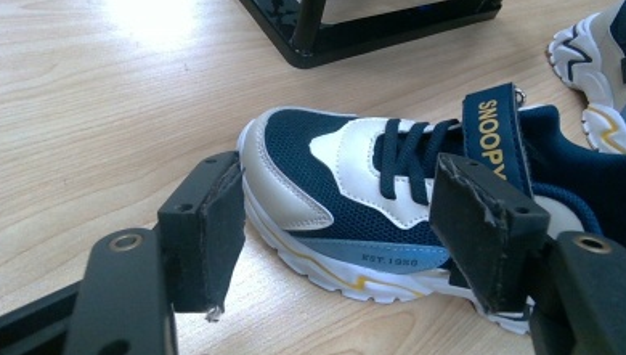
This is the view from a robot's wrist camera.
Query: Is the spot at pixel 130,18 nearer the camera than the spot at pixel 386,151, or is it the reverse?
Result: spot at pixel 386,151
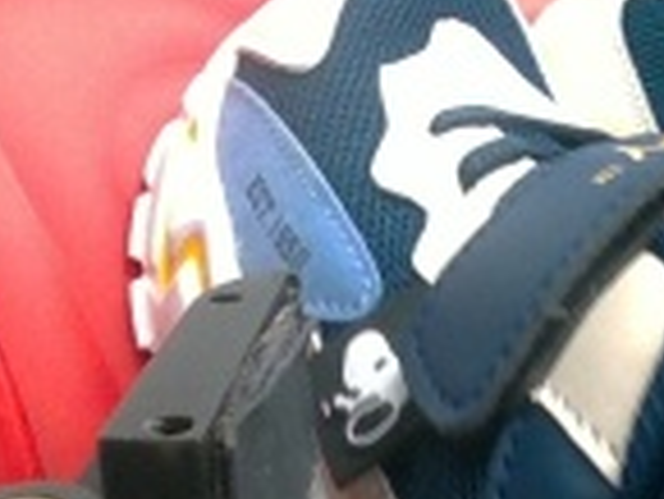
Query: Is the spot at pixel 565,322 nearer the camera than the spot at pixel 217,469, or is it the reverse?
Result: spot at pixel 217,469
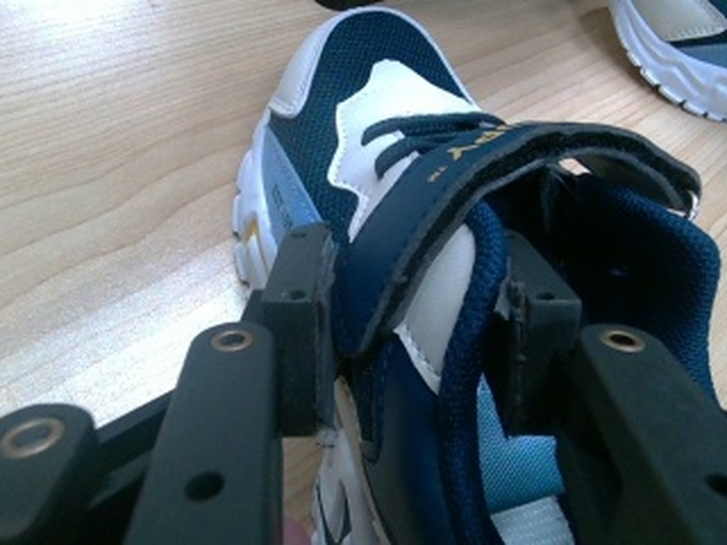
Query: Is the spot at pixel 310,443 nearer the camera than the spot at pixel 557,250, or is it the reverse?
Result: spot at pixel 557,250
